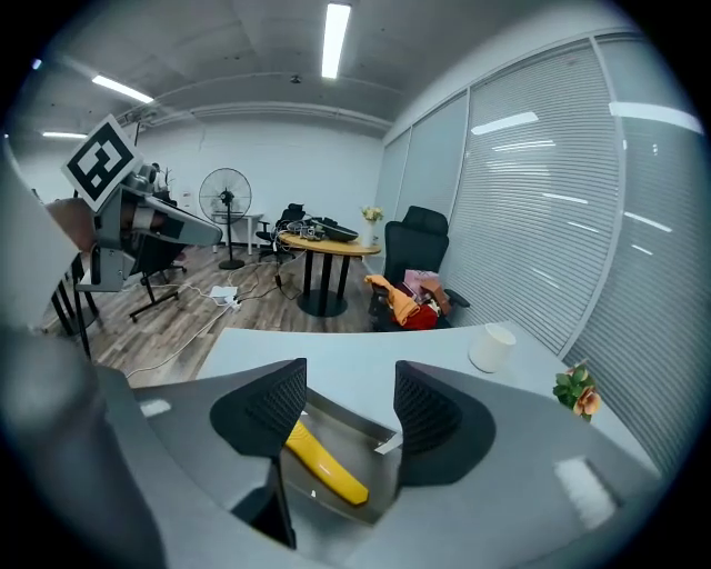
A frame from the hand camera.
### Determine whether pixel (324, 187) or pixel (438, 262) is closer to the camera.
pixel (438, 262)

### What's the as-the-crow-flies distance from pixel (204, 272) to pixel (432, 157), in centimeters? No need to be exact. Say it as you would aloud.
three hundred six centimetres

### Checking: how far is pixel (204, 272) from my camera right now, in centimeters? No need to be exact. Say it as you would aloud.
one hundred eighty-eight centimetres

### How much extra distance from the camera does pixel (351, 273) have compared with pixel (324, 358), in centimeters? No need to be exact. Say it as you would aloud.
two hundred forty-seven centimetres

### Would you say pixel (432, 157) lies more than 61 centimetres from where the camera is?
yes

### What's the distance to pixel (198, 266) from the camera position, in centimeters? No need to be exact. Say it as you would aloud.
two hundred centimetres

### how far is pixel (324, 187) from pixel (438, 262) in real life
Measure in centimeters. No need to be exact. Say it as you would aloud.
two hundred fifty-eight centimetres

